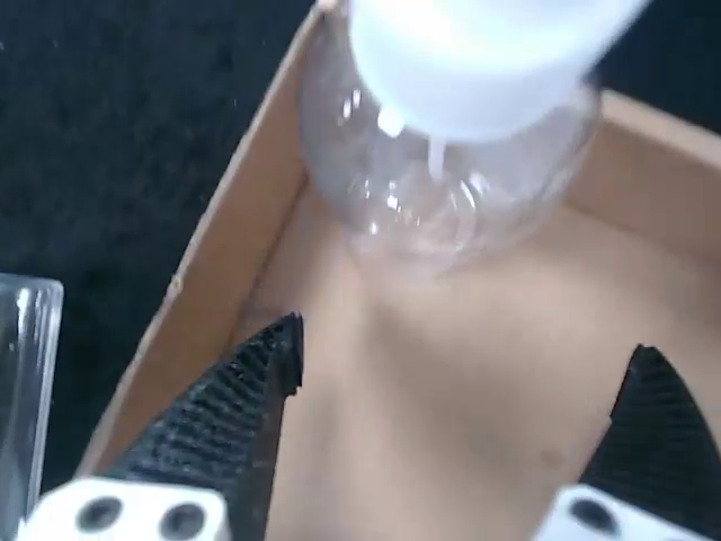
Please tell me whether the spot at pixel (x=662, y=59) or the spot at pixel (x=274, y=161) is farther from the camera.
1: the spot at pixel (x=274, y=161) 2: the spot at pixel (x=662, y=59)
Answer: 2
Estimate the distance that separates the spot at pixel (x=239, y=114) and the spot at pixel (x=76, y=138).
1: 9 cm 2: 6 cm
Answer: 2
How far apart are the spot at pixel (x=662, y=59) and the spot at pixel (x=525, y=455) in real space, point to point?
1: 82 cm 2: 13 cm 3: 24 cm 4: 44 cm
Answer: 2
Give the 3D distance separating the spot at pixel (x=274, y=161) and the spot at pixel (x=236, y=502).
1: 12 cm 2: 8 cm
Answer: 2
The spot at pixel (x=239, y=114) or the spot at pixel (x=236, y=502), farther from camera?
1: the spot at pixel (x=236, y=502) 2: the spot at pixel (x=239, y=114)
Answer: 2
